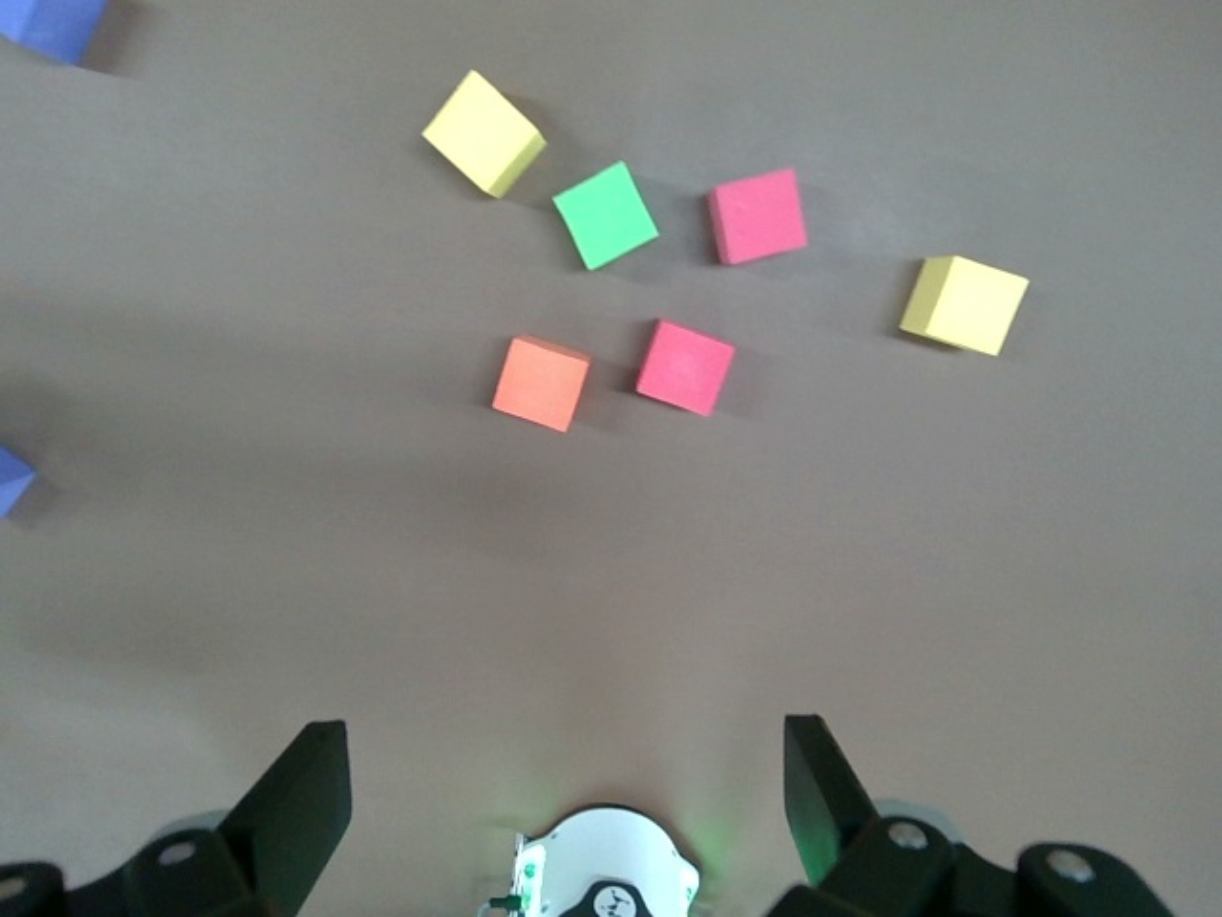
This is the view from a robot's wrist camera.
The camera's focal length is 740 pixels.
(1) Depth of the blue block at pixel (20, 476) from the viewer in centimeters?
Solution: 64.8cm
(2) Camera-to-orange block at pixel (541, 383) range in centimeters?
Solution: 59.6cm
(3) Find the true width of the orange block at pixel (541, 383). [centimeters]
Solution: 6.6cm
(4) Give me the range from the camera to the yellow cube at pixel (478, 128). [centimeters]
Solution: 54.8cm
